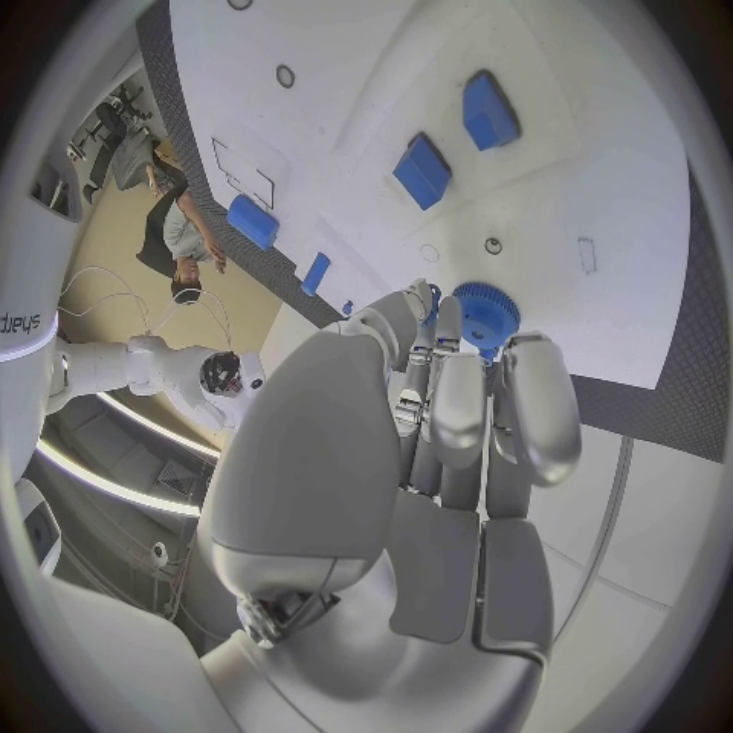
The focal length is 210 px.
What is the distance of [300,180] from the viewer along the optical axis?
13.6 centimetres

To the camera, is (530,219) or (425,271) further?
(425,271)

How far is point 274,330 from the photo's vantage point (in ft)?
5.597

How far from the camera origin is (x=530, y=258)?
0.091 m

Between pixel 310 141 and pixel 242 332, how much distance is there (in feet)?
5.846

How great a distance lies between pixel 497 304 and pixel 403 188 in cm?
8.6

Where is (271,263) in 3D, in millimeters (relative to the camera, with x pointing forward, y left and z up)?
(383, 204, 176)

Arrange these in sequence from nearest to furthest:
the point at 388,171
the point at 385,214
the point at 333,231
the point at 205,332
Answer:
the point at 388,171
the point at 385,214
the point at 333,231
the point at 205,332

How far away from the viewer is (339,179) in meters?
0.119

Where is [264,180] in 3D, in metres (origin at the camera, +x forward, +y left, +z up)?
(0.124, 0.081, 0.117)

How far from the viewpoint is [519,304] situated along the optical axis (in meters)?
0.122

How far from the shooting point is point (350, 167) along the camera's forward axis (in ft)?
0.347

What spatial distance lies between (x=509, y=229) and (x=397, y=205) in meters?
0.068

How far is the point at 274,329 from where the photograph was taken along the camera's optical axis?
1.698 m

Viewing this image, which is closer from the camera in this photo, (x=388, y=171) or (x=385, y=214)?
(x=388, y=171)

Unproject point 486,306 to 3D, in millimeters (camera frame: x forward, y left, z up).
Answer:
(131, -82, 36)

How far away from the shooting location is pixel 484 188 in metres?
0.073

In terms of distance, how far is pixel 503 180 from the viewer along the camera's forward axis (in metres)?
0.065

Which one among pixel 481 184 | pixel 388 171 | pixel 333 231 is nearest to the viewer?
pixel 481 184

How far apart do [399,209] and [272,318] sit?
1.823 m

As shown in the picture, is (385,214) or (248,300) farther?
(248,300)

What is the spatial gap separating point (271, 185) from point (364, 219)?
7.7 centimetres

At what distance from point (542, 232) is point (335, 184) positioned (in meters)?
0.132
